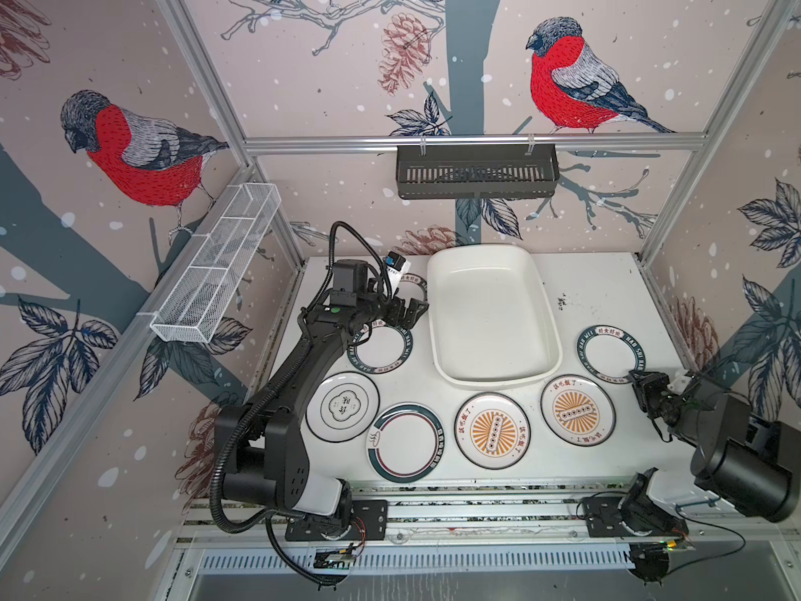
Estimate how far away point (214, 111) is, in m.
0.858
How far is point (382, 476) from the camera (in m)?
0.793
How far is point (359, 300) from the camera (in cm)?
70.3
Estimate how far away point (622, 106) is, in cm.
90.8
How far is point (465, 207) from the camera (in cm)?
113.4
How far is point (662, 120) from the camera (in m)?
0.915
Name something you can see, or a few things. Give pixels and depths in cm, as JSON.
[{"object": "green ring plate", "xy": [610, 354], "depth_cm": 99.3}, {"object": "black wire shelf basket", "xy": [424, 172], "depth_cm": 95.6}, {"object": "white plate black cloud emblem", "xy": [342, 406], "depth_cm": 90.5}, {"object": "horizontal aluminium frame bar", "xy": [672, 141], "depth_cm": 94.9}, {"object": "white plastic bin", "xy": [492, 322], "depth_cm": 105.9}]
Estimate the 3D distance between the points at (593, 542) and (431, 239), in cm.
91.0
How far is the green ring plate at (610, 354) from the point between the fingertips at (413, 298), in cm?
56.3
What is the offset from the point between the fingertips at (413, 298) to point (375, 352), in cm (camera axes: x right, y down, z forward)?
-12.0, 15.2, 14.5
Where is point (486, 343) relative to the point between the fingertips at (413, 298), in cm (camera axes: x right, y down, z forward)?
18.6, 13.1, 15.9
